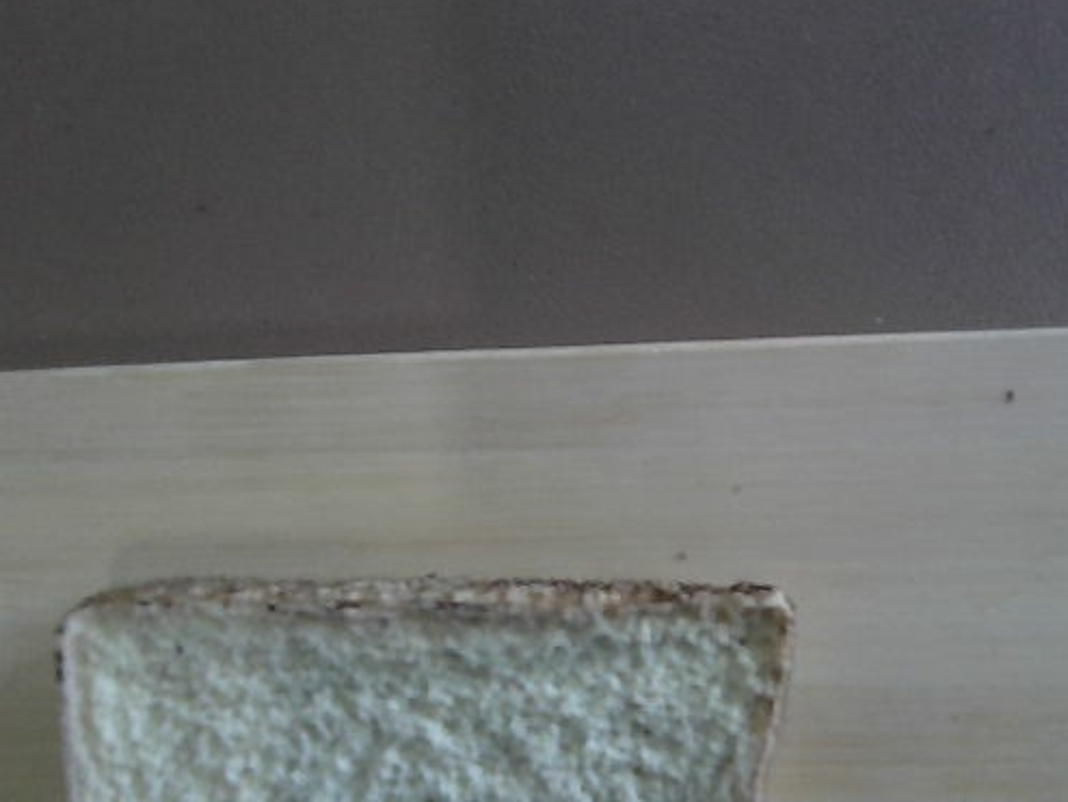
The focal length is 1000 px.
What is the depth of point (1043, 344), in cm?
15.5
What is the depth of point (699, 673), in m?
0.147
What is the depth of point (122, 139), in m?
0.179
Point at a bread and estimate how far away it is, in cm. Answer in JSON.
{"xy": [401, 783], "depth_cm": 15.1}
